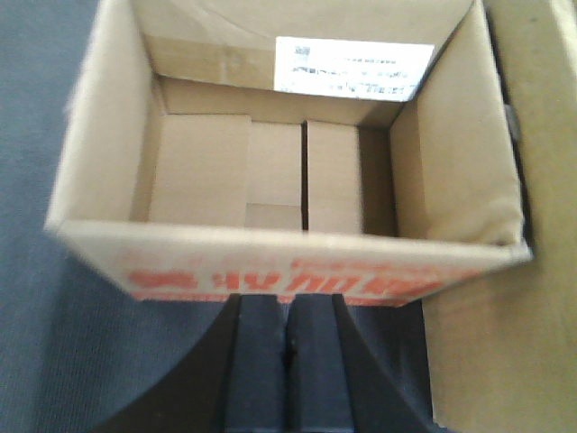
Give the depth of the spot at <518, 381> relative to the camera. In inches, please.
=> 8.6
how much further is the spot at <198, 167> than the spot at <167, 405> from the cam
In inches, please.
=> 11.3
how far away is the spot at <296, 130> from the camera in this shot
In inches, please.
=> 14.4
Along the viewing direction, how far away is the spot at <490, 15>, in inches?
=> 10.8
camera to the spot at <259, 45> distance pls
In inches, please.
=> 11.4
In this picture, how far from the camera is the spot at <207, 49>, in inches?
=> 11.7
